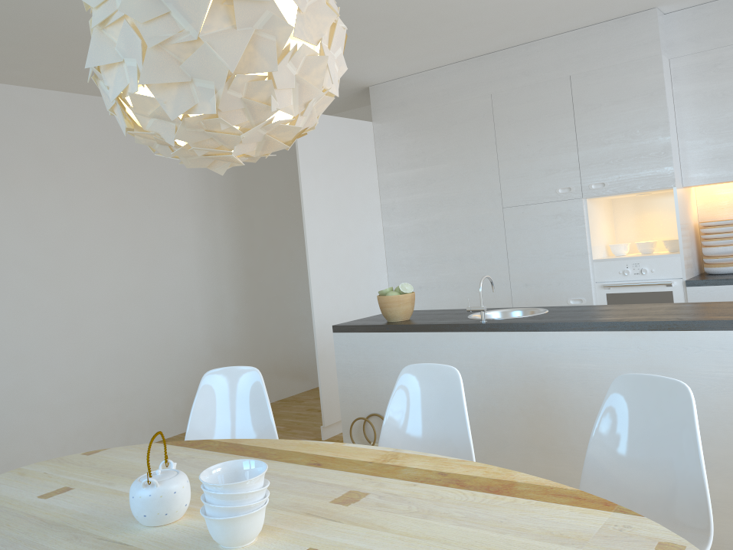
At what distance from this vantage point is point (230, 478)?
5.27ft

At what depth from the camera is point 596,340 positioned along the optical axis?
286 cm

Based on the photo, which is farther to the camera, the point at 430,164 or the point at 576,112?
the point at 430,164

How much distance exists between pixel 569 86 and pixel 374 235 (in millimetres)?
1909

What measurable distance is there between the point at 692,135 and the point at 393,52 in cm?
207

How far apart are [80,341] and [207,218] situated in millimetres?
1537

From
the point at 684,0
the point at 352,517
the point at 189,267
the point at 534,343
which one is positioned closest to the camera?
the point at 352,517

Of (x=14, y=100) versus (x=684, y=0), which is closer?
(x=684, y=0)

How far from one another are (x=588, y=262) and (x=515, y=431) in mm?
1923

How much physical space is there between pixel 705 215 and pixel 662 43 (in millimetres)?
1256

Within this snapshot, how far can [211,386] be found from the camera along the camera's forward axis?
116 inches

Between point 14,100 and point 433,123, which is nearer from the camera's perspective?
point 14,100

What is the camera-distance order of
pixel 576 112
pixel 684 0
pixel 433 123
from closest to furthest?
pixel 684 0, pixel 576 112, pixel 433 123

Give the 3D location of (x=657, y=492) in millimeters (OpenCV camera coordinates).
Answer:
(821, 613, 1945)

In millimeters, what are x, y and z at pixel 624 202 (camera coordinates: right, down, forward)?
(1928, -541, 5030)

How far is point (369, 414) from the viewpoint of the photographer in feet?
11.9

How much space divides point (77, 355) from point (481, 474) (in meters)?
3.90

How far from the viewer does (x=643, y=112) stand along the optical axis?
434 centimetres

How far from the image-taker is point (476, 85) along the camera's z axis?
198 inches

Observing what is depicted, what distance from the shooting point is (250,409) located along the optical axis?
9.54 feet

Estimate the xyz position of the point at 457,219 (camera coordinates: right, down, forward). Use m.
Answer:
(0.71, -0.43, 5.23)

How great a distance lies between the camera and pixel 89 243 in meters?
5.02

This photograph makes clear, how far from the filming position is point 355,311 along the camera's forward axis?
5.31 meters
